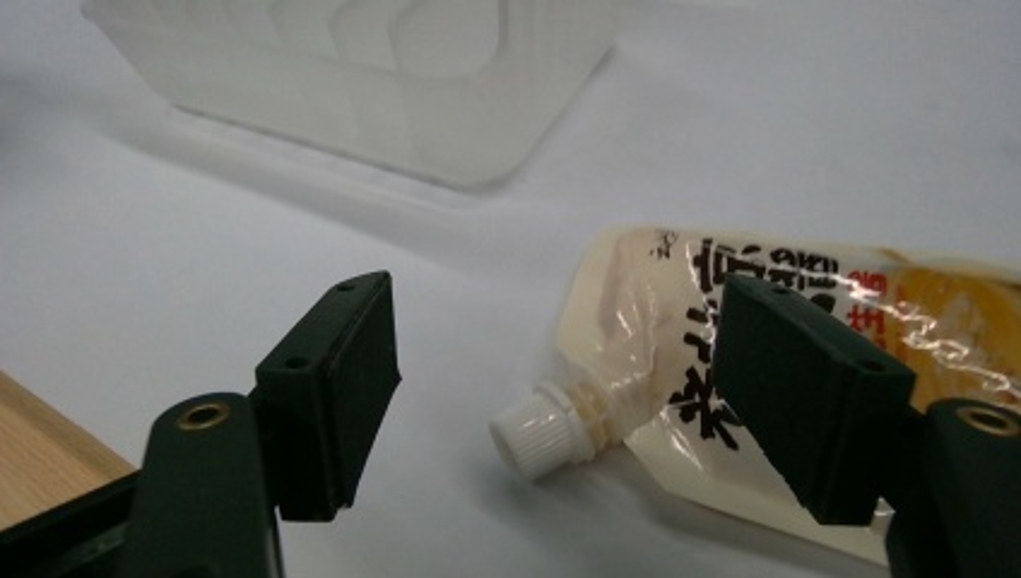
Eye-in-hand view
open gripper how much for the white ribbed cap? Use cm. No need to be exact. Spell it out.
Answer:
two centimetres
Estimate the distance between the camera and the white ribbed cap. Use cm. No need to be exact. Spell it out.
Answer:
thirteen centimetres
